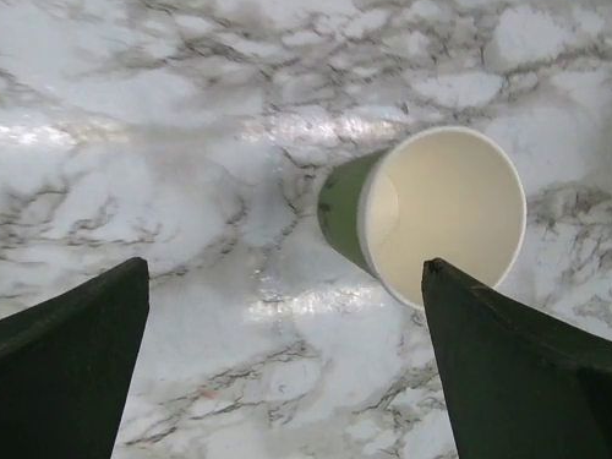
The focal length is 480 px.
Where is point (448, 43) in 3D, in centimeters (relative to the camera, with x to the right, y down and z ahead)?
(10.2, -13.3, 33.7)

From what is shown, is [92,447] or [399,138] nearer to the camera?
[92,447]

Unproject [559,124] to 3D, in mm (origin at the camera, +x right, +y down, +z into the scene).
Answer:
(202, -84, 375)

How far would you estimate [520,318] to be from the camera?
0.096 metres

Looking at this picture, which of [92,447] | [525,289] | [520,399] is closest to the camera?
[520,399]

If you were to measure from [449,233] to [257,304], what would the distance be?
13.1cm

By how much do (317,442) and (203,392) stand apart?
9.0cm

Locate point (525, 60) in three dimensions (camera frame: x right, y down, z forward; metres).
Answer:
(0.168, -0.129, 0.359)

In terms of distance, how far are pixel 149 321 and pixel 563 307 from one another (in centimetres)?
32.4

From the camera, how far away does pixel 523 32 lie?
356 mm

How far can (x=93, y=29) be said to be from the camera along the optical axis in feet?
0.873

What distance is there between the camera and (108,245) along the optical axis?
281 millimetres

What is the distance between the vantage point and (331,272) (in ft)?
1.072

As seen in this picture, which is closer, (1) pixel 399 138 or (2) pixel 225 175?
(2) pixel 225 175

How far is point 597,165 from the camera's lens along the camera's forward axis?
39.2 centimetres

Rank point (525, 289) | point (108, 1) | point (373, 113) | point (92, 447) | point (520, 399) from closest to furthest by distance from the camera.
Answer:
1. point (520, 399)
2. point (92, 447)
3. point (108, 1)
4. point (373, 113)
5. point (525, 289)

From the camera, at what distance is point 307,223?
318 mm

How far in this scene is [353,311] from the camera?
0.335 meters

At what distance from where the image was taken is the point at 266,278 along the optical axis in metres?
0.313

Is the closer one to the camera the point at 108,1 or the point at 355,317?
the point at 108,1

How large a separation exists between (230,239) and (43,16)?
6.46 inches

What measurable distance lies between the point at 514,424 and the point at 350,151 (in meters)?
0.252

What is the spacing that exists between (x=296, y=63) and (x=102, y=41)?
11.6cm
